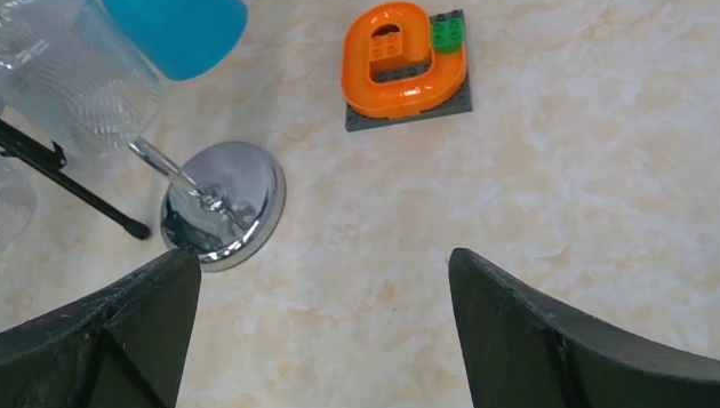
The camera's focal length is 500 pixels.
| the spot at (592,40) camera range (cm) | 46.9 |
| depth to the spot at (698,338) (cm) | 34.5 |
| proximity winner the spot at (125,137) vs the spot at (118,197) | spot at (125,137) |
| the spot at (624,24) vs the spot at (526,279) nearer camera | spot at (526,279) |
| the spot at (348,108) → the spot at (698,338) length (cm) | 35.6 |
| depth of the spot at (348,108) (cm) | 52.3 |
